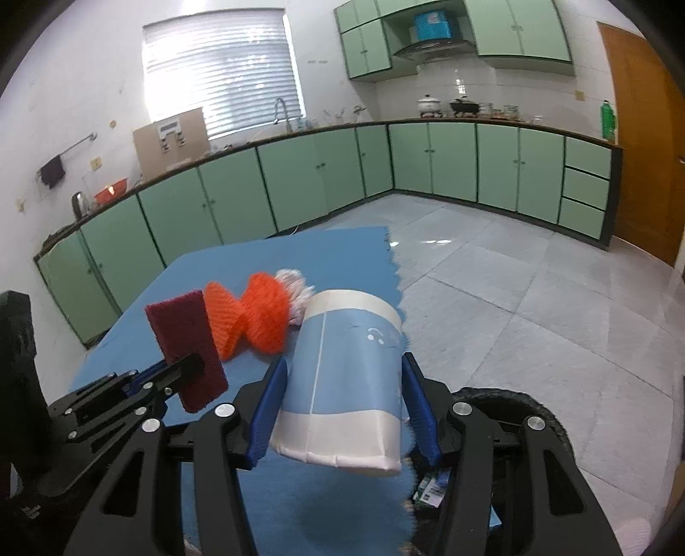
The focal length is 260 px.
### what is distance between the point at (286, 93) and the point at (444, 224)
Report lengths in metres. Number only.
1.86

### how far away is the blue-and-white paper cup from the camera in this shot
Report lengths in metres. Number only. If it isn't there, say "can't see it".
0.08

